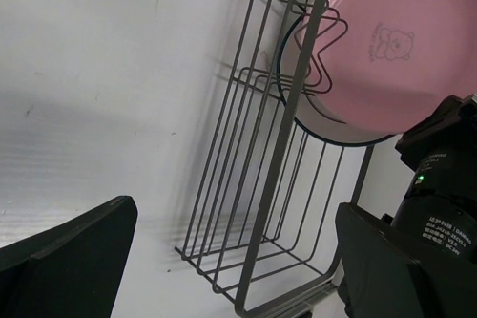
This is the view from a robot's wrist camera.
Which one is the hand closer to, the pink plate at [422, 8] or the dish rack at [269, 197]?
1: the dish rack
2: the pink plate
1: the dish rack
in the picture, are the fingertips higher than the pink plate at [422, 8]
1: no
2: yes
1: no
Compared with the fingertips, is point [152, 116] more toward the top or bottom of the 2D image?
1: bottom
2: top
2: top
